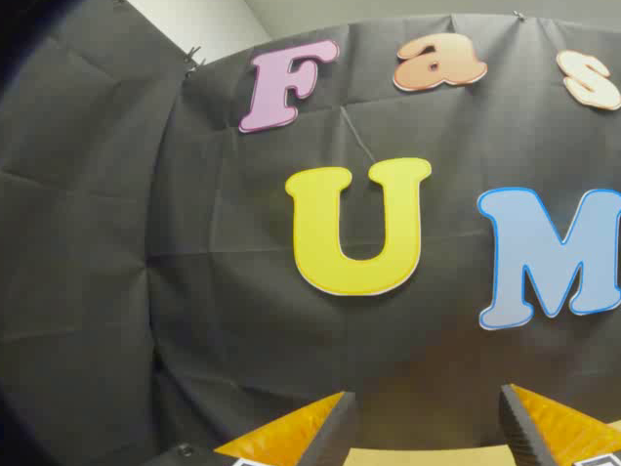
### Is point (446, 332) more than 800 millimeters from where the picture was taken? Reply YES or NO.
NO

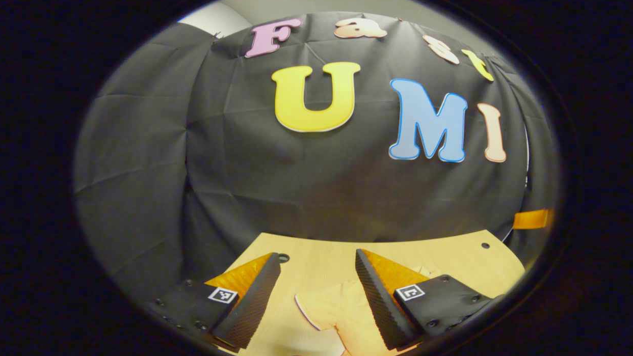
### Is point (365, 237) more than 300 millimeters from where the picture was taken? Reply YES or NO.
YES

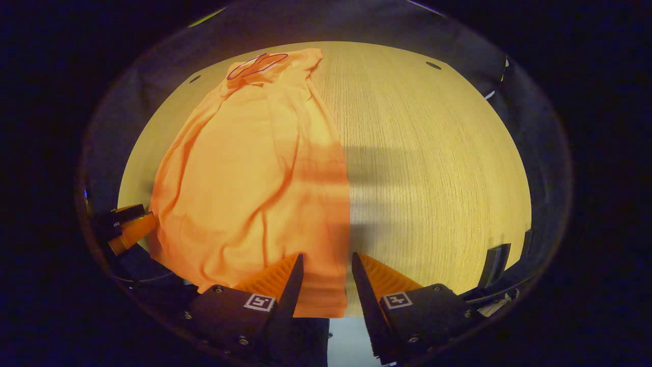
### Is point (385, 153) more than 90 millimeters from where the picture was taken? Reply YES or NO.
YES

